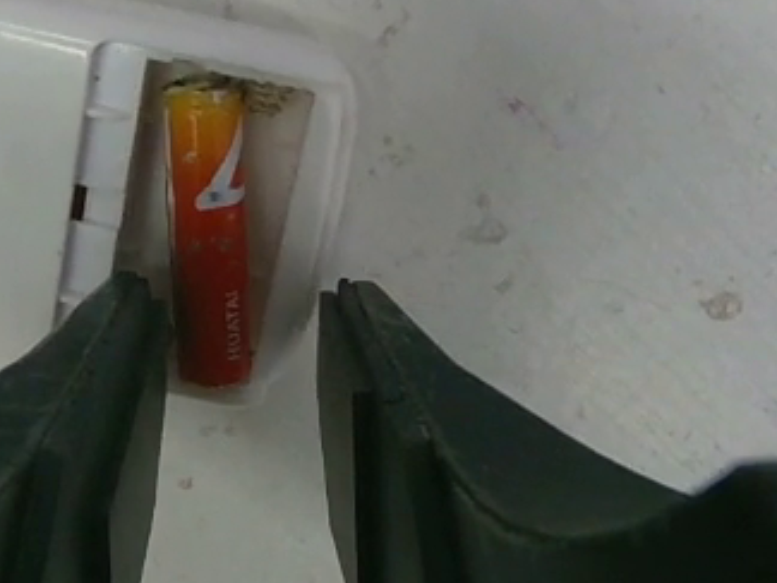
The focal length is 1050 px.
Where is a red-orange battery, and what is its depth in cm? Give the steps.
Position in the image: (207, 97)
Opposite edges: (204, 77), (214, 384)
Size in pixels = √((214 − 204)² + (384 − 77)²) = 307 px
Physical size ≈ 4.3 cm
Distance = focal length × physical size / size in pixels = 1050 × 4.3 / 307 = 14.7 cm
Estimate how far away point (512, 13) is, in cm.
14.2
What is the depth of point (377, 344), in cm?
11.1
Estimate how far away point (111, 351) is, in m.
0.111
